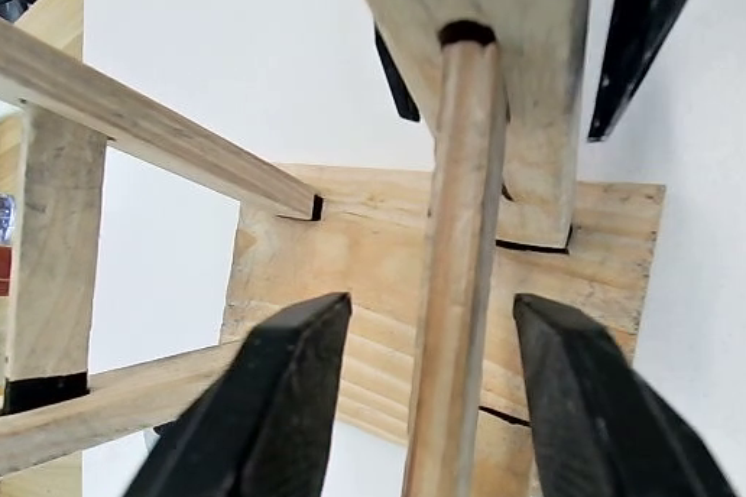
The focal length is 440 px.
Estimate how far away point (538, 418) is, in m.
0.080
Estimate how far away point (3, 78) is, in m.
0.131
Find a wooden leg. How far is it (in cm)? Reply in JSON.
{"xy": [473, 110], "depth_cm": 7.3}
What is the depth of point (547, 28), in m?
0.067
